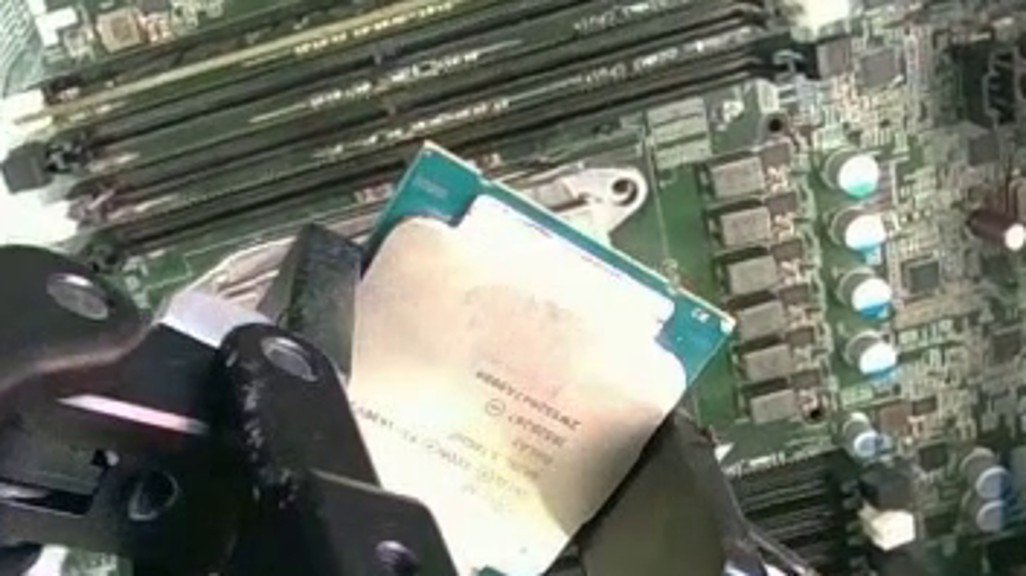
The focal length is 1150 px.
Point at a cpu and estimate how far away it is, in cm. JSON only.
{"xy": [524, 376], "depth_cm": 14.3}
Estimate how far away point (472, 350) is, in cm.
14.1
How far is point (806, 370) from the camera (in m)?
0.256
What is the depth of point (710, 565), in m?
0.128
